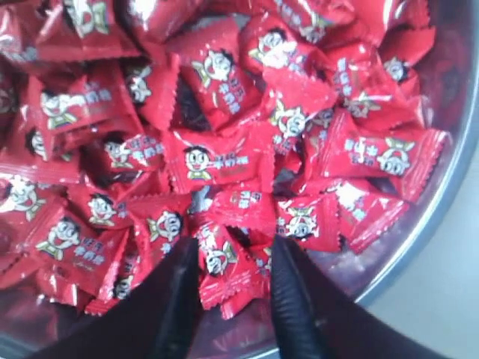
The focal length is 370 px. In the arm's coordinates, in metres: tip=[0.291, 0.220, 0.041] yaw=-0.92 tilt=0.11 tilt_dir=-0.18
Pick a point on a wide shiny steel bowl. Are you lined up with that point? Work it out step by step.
Wide shiny steel bowl: pixel (32, 324)
Spot straight below the gripper: (227, 210)
Offset right in the picture ≈ -0.079 m
Offset up in the picture ≈ -0.043 m
Picture right, in the arm's axes = (cos(yaw), sin(yaw)) = (cos(-0.92), sin(-0.92)) = (0.606, -0.796)
Picture up, in the arm's axes = (-sin(yaw), cos(yaw)) = (0.796, 0.606)
Move = offset right × picture right + offset up × picture up = -0.079 × (0.606, -0.796) + (-0.043) × (0.796, 0.606) = (-0.082, 0.037) m
Goal = tip + move = (0.291, 0.220) + (-0.082, 0.037) = (0.209, 0.257) m
Length of the move = √((-0.082)² + 0.037²) = 0.090 m
Lined up (within 0.02 m)? 0.090 ≥ 0.02, so no
